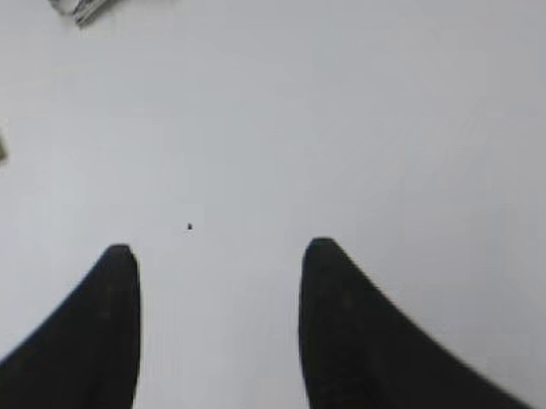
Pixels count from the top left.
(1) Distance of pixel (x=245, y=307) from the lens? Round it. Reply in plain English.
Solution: Pixel (x=245, y=307) has a depth from the camera of 12 inches.
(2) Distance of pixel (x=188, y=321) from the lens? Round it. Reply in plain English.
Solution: Pixel (x=188, y=321) has a depth from the camera of 12 inches.
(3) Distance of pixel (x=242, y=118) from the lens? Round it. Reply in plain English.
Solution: Pixel (x=242, y=118) has a depth from the camera of 13 inches.
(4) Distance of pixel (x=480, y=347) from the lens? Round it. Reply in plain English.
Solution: Pixel (x=480, y=347) has a depth from the camera of 12 inches.
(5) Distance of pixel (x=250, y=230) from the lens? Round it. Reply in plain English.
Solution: Pixel (x=250, y=230) has a depth from the camera of 13 inches.
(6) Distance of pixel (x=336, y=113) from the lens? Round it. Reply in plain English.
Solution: Pixel (x=336, y=113) has a depth from the camera of 13 inches.
